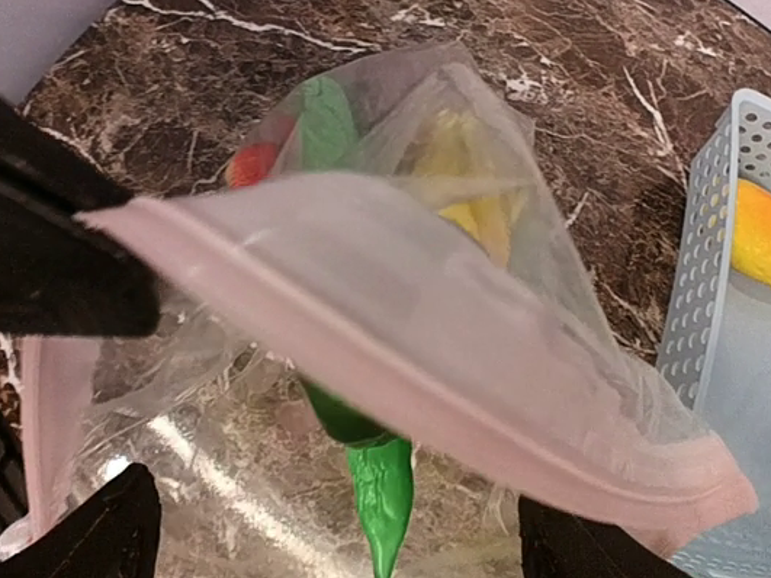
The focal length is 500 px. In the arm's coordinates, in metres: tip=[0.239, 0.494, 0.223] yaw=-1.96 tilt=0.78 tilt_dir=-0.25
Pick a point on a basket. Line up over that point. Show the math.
Basket: at (736, 353)
Going straight down, the gripper lands at: (387, 438)
Gap right in the image ≈ 0.247 m
Gap up in the image ≈ 0.032 m
Image right, in the arm's axes = (cos(yaw), sin(yaw)) = (cos(-1.96), sin(-1.96)) = (-0.379, -0.925)
Image up, in the arm's axes = (-sin(yaw), cos(yaw)) = (0.925, -0.379)
Move = gap right × image right + gap up × image up = 0.247 × (-0.379, -0.925) + 0.032 × (0.925, -0.379) = (-0.064, -0.241) m
Target = tip + move = (0.239, 0.494) + (-0.064, -0.241) = (0.175, 0.253) m
Distance to move = √((-0.064)² + (-0.241)²) = 0.249 m
Already lined up (within 0.02 m)? 0.249 ≥ 0.02, so no
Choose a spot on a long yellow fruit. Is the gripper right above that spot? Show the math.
Long yellow fruit: at (760, 251)
Going straight down, the gripper lands at: (387, 438)
Gap right in the image ≈ 0.249 m
Gap up in the image ≈ 0.091 m
Image right, in the arm's axes = (cos(yaw), sin(yaw)) = (cos(-1.96), sin(-1.96)) = (-0.379, -0.925)
Image up, in the arm's axes = (-sin(yaw), cos(yaw)) = (0.925, -0.379)
Move = gap right × image right + gap up × image up = 0.249 × (-0.379, -0.925) + 0.091 × (0.925, -0.379) = (-0.010, -0.265) m
Target = tip + move = (0.239, 0.494) + (-0.010, -0.265) = (0.229, 0.229) m
Distance to move = √((-0.010)² + (-0.265)²) = 0.265 m
Lined up (within 0.02 m)? 0.265 ≥ 0.02, so no
